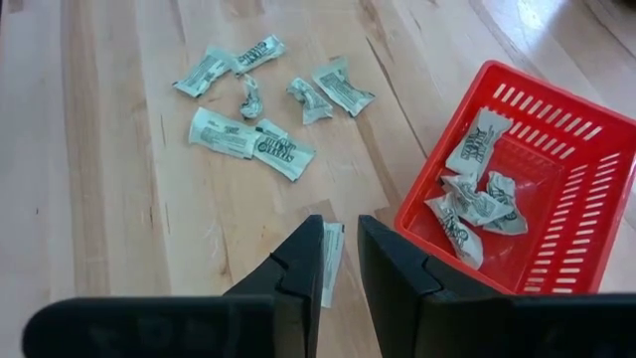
Horizontally, the pale green-and-white packet near <288, 154> is offset from the gripper to the left.
The left-right offset of the red basket near <566, 148> with respect to the end effector is one hundred eighty-five millimetres to the right.
Looking down the gripper's axis, the fingertips are behind the pale green-and-white packet near <288, 154> by one hundred sixty-five millimetres.
